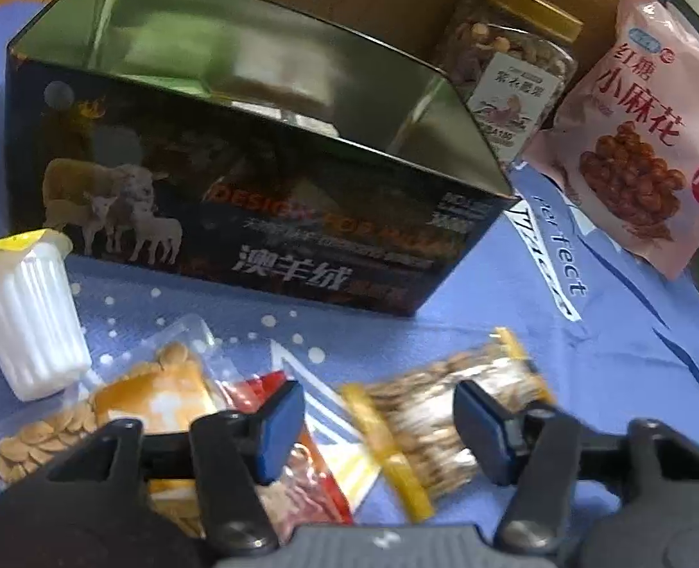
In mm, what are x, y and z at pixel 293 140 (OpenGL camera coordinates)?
(-19, 46, -150)

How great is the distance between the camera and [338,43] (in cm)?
24.5

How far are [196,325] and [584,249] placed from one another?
0.318 m

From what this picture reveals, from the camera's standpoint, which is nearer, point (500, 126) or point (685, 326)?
point (500, 126)

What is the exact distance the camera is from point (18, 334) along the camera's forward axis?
0.118m

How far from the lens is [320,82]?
262 mm

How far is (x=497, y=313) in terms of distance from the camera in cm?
26.6

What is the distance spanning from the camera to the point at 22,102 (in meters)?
0.119

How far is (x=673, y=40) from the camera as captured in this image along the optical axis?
1.047 ft

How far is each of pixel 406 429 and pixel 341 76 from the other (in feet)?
0.644

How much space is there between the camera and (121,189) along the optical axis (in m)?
0.153

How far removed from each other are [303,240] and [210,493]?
0.128 meters

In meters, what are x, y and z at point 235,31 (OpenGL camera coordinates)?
(-0.064, 0.136, -0.229)

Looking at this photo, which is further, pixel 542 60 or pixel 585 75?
pixel 585 75

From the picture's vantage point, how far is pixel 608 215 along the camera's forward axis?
416mm

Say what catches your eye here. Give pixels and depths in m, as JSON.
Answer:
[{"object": "orange seed packet", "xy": [143, 404], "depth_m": 0.139}, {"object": "red packet", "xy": [303, 481], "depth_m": 0.150}, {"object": "open dark tin box", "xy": [246, 199], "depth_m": 0.166}, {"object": "pink snack bag", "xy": [656, 128], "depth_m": 0.352}, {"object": "gold lid", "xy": [531, 9], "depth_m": 0.285}, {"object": "white jelly cup", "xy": [27, 314], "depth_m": 0.121}]

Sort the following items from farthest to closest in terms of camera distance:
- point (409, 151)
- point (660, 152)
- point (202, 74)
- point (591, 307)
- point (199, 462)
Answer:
point (660, 152)
point (591, 307)
point (409, 151)
point (202, 74)
point (199, 462)

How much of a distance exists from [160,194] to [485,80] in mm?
260
